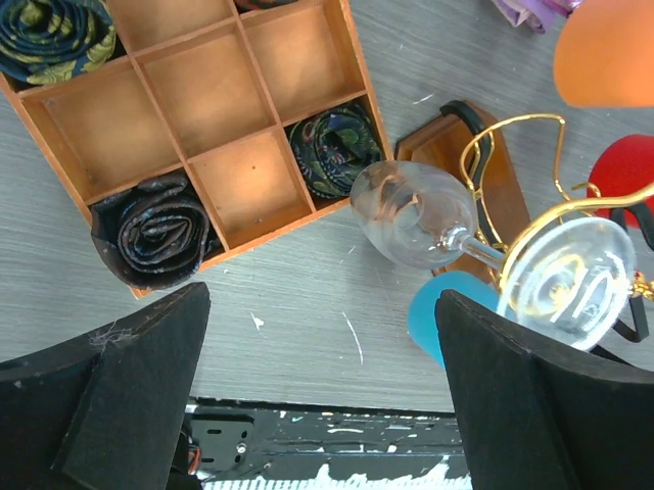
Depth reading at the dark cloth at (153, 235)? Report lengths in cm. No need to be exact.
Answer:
approximately 33 centimetres
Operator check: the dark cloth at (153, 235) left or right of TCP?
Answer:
left
